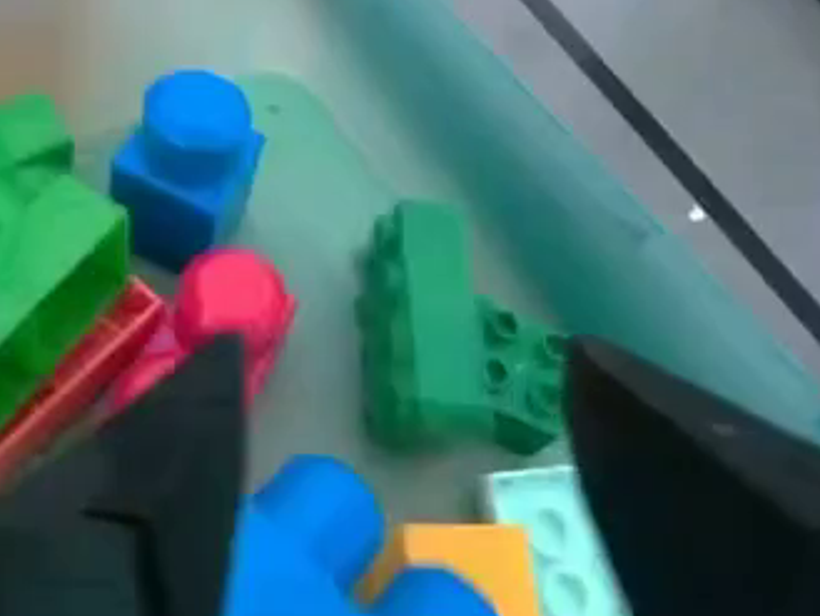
Q1. If I want a cropped picture showing the blue brick at (188, 158) without the orange brick at (479, 549), should I cut from the left or right side?
[1] right
[2] left
A1. 1

Q2. If I widen the canvas only on the side where the blue brick at (188, 158) lies relative to the gripper, do I extend the left or right edge?
[1] right
[2] left
A2. 2

Q3. In a top-to-bottom list of what's in the photo, would the blue brick at (188, 158) be placed after the orange brick at (479, 549)?
[1] yes
[2] no
A3. 2

